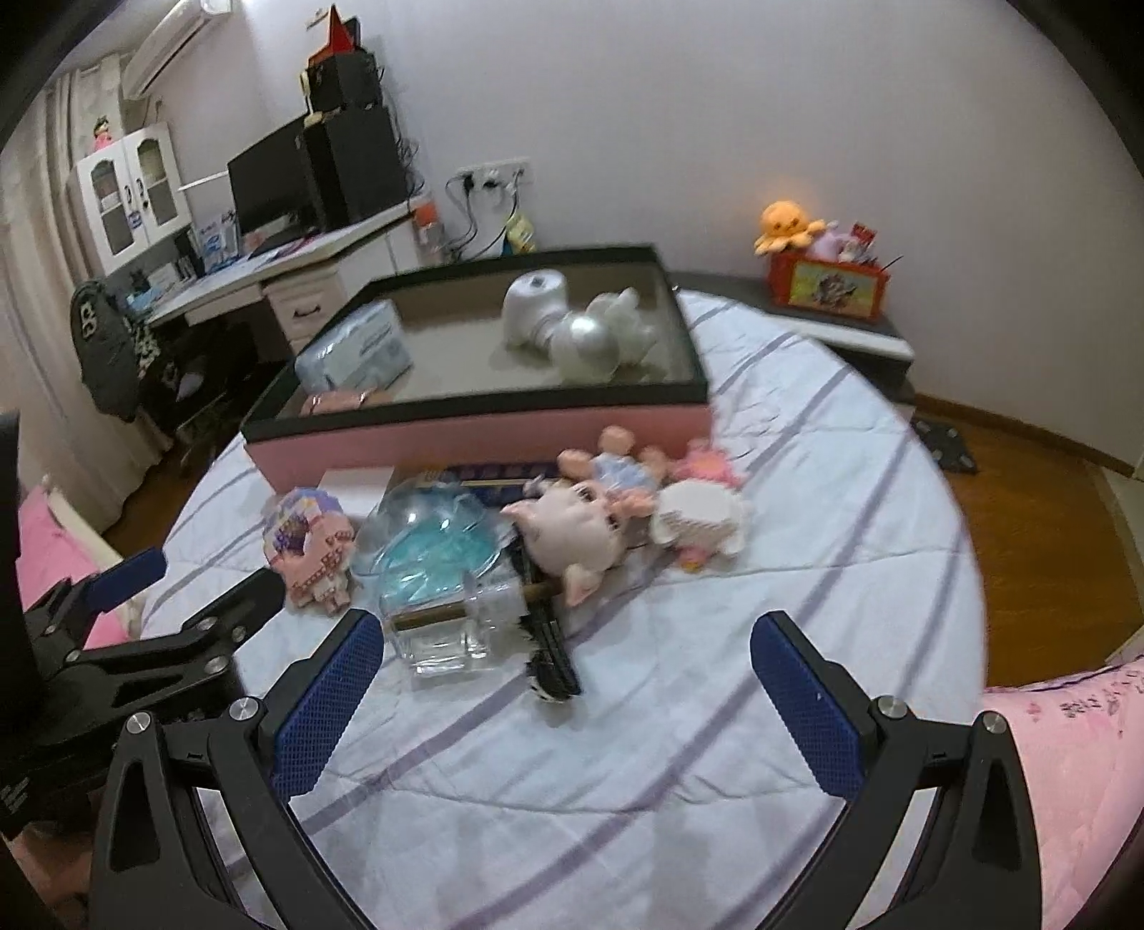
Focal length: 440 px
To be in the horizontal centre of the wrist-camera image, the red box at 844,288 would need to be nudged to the left.
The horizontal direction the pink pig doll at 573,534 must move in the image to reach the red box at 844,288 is right.
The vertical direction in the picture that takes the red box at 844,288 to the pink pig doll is down.
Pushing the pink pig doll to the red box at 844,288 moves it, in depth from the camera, farther
